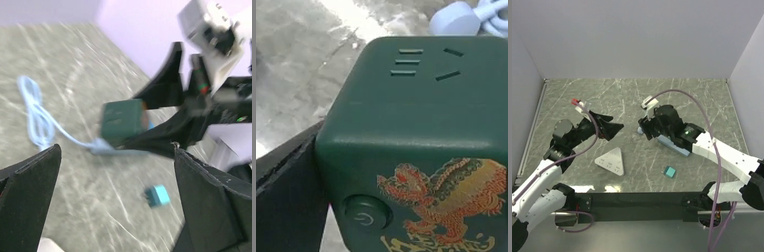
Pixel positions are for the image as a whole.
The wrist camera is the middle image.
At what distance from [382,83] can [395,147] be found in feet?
0.086

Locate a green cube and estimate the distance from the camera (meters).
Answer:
[427, 90], 0.128 meters

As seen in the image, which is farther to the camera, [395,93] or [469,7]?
[469,7]

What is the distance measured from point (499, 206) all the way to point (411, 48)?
0.060 metres

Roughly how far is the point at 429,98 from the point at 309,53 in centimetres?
22.8

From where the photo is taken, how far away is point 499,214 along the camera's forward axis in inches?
4.83

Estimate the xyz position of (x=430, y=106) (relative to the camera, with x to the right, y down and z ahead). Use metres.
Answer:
(0.014, -0.006, 0.122)

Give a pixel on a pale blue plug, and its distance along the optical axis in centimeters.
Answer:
(455, 21), 29.7 centimeters

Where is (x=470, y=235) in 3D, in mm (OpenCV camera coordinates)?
(26, 32, 130)

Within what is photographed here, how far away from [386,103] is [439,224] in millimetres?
38

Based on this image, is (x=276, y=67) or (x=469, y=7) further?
(x=276, y=67)

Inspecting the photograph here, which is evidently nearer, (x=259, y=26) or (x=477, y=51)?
(x=477, y=51)

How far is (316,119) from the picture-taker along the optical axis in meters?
0.337

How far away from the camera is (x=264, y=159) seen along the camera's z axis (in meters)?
0.113

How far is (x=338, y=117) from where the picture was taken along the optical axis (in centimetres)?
12.6

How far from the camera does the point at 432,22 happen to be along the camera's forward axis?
0.307 metres

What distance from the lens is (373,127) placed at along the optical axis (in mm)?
120

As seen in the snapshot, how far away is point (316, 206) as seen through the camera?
132 millimetres

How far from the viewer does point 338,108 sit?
0.129 meters
